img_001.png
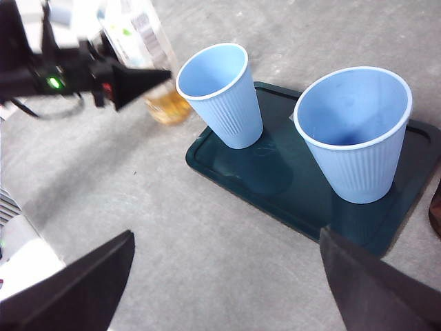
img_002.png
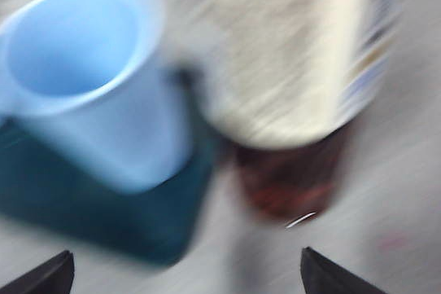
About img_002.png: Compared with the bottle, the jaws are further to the left in the image.
